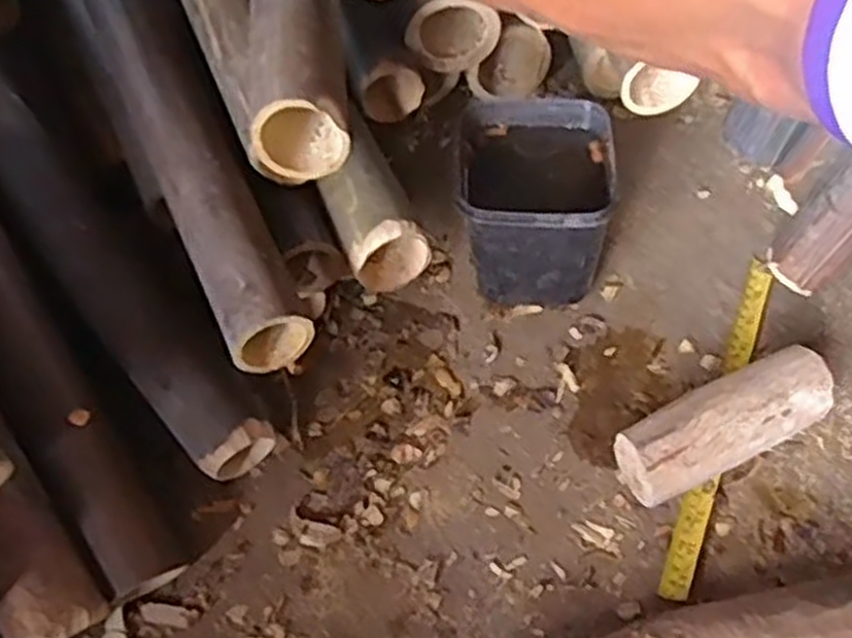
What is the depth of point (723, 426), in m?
0.560
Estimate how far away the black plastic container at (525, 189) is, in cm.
62.4
